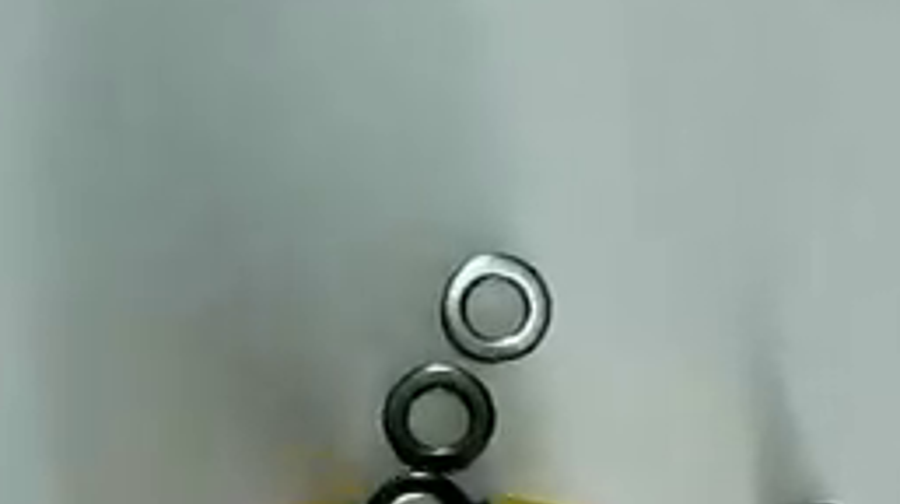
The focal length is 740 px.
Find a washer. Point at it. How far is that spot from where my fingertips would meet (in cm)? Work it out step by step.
Where the fingertips would meet: pixel (445, 484), depth ≈ 12.8 cm
Washer: pixel (492, 271), depth ≈ 13.1 cm
Ahead = object depth - fingertip depth = 13.1 - 12.8 = 0.3 cm
Right of the fingertips ≈ 0.8 cm
Down from the fingertips ≈ -4.0 cm
Total distance = √(ahead² + right² + down²) = √(0.3² + 0.8² + (-4.0)²) = 4.1 cm
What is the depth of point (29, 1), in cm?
14.3
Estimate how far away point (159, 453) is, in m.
0.125
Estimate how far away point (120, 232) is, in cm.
13.3
